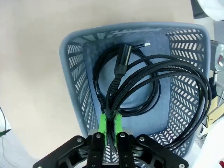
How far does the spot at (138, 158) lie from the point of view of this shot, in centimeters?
around 9.8 cm
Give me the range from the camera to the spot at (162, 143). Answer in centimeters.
around 31.1 cm
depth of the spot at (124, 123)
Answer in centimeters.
around 33.1 cm
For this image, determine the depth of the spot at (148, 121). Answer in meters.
around 0.337 m
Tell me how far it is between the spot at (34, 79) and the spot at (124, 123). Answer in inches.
around 10.1 in
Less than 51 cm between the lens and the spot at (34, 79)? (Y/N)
Y
